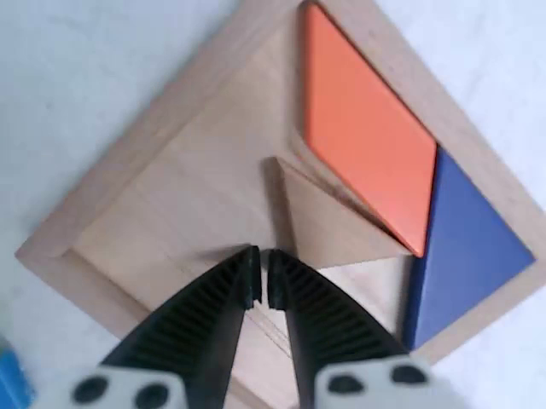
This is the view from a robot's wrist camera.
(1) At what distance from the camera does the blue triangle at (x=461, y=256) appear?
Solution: 0.13m.
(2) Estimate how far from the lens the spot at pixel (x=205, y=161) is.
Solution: 0.12m.
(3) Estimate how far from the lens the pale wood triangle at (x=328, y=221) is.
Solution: 0.12m.
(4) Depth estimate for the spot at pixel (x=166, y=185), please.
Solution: 0.12m.
